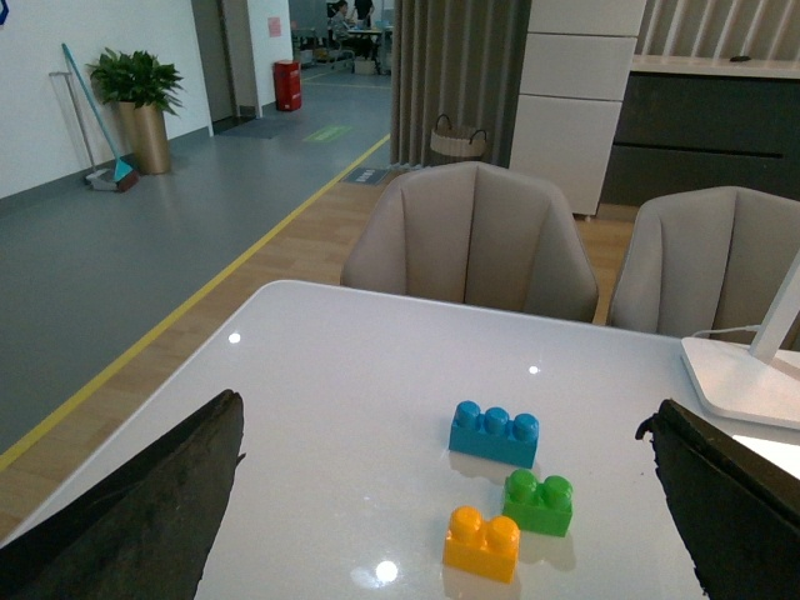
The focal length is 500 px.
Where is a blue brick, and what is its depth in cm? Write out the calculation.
Location: (490, 436)
Endpoints: (451, 423), (537, 443)
Size in the image = √((537 - 451)² + (443 - 423)²) = 88 px
Actual size ≈ 9.3 cm
Distance = focal length · actual size / size in the image = 500 · 9.3 / 88 = 52.8 cm
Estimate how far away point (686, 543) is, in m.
0.089
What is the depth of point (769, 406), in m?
0.648
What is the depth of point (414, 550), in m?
0.469
